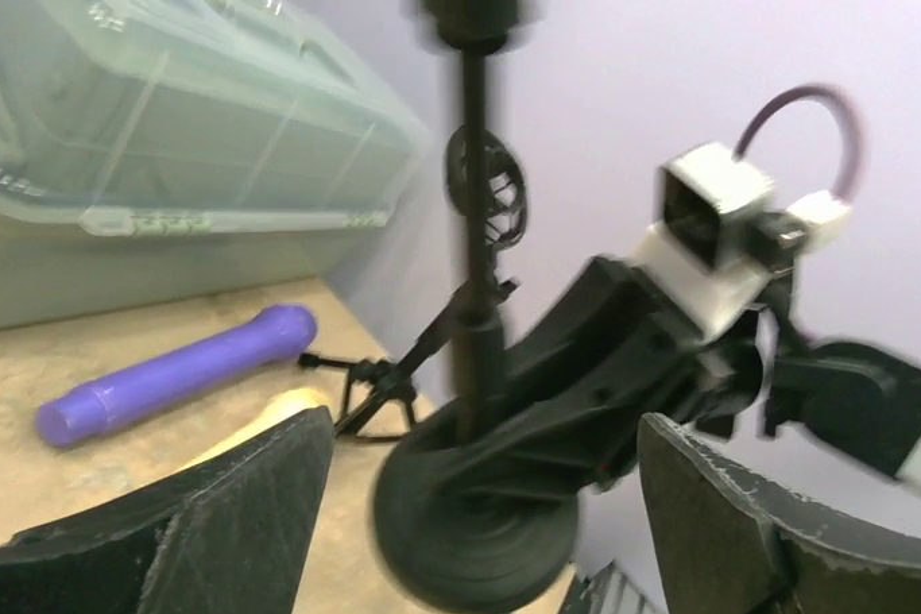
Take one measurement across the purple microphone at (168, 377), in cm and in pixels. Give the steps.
Physical size ~ 22.2 cm
Edge pixels: (36, 429), (315, 320)
Apparent size = sqrt((315 - 36)**2 + (429 - 320)**2) = 300 px
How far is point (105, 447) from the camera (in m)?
0.343
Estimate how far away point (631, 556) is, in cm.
66.1
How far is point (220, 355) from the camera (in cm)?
42.0
